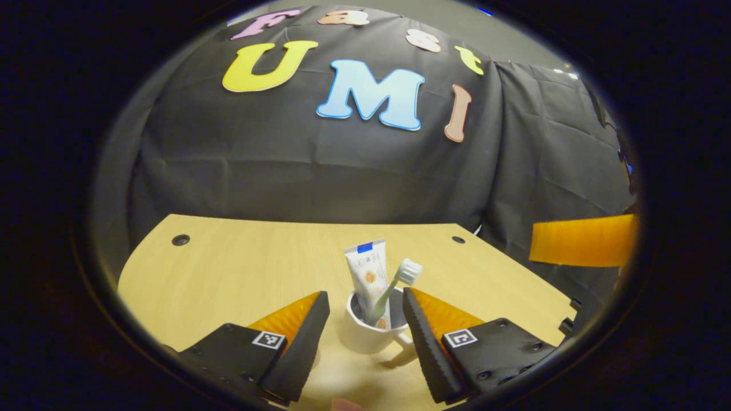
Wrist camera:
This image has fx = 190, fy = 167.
What's the camera's distance to the white cup @ (365, 334)? I need it in millimeters. Just the number. 178
What distance separates the tabletop @ (228, 268) from the white cup @ (365, 334)? I need it in millimeters. Just the number. 349
please estimate depth for the tabletop @ (228, 268)
I need it in millimeters. Just the number. 318
Depth of the spot at (339, 96) from the viewer? I need it in millimeters. Just the number. 580
does the spot at (397, 216) sit further than 500 millimetres away from the lens
Write 1 for yes and 0 for no. 1
If I'm looking through this camera, how far away is the spot at (349, 189)? I need it in millimeters. Just the number. 735
What's the z-distance of the spot at (268, 206) from the camera? I need it in millimeters. Just the number. 650
